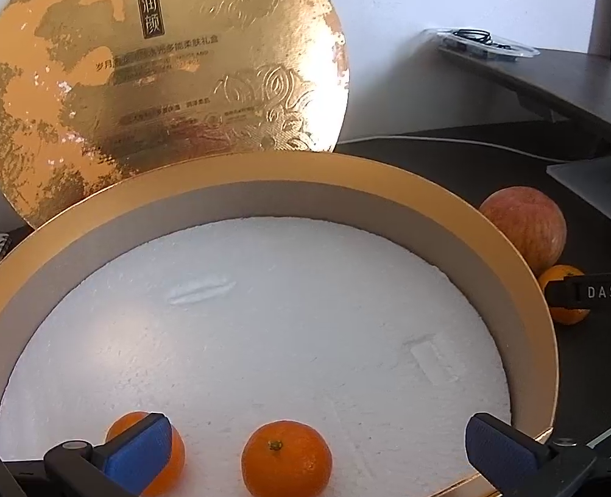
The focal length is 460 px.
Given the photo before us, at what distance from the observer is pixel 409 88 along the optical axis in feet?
1.93

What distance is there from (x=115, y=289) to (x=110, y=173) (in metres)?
0.11

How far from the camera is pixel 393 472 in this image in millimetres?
218

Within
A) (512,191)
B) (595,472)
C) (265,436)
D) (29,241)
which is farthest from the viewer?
(512,191)

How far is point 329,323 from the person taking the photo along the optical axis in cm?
30.9

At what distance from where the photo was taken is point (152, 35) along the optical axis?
0.37 metres

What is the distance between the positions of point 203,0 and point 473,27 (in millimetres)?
385

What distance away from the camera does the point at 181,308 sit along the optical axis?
0.33m

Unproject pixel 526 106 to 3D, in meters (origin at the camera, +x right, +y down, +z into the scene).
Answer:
(0.270, -0.185, 0.498)

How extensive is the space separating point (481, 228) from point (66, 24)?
0.40 m

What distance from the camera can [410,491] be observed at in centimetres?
20.8

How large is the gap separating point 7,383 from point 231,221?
0.788ft

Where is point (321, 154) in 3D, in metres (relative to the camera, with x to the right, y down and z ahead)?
(0.013, -0.079, 0.377)

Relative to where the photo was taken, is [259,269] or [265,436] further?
[259,269]

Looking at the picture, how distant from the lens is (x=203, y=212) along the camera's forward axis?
404 mm

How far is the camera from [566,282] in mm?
225

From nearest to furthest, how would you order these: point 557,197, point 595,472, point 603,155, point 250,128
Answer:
point 595,472 → point 250,128 → point 557,197 → point 603,155

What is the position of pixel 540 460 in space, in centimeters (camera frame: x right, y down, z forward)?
(5.5, 4.8, 8.7)

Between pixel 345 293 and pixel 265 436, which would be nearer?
pixel 265 436

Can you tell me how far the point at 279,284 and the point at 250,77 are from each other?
0.674 ft

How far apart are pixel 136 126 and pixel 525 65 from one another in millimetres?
440

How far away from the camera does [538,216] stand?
324mm
